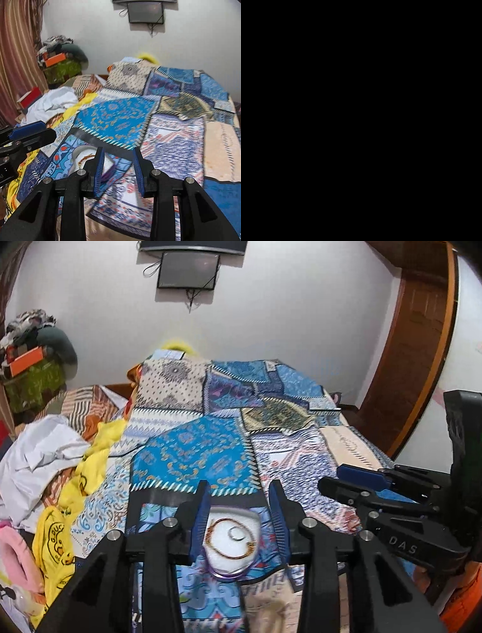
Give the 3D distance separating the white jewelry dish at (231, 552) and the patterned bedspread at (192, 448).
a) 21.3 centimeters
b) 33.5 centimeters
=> a)
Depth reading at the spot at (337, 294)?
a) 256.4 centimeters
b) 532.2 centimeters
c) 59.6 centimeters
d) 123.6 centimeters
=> d)
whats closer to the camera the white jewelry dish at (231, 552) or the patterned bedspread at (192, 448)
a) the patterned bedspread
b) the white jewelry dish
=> b)
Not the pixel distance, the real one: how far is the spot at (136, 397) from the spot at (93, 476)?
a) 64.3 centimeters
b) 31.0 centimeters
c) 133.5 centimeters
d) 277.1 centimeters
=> b)
